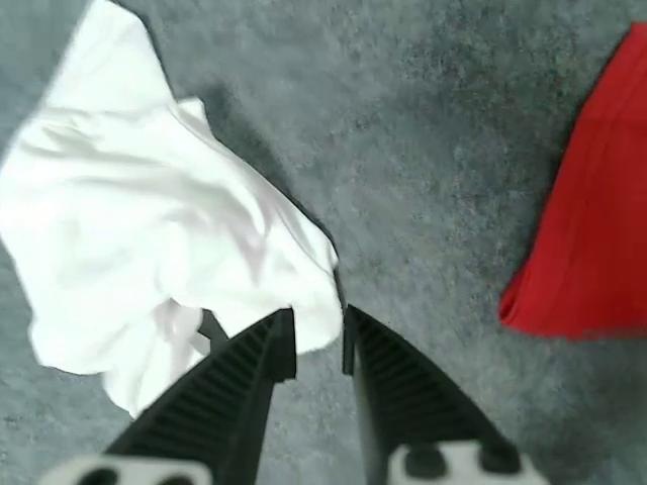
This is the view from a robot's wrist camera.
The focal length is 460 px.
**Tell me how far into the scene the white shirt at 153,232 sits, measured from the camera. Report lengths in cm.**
21.7 centimeters.

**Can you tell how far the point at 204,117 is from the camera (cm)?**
24.5 centimeters.

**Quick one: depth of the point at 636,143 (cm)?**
22.7 centimeters.

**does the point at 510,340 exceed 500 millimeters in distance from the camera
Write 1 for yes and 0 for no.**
0

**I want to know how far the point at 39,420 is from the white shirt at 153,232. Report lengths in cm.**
18.6 centimeters.

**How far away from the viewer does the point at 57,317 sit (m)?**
0.233 meters.

